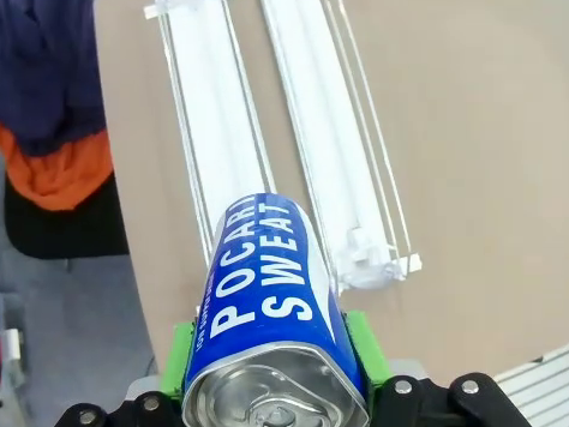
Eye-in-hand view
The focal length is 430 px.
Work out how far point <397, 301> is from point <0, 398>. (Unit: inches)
55.9 inches

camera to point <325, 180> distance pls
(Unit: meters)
Depth: 0.463 meters.

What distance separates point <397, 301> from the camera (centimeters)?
Somewhere near 46.3 centimeters.

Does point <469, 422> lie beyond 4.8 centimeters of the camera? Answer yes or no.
yes

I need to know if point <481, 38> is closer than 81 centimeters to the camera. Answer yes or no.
yes

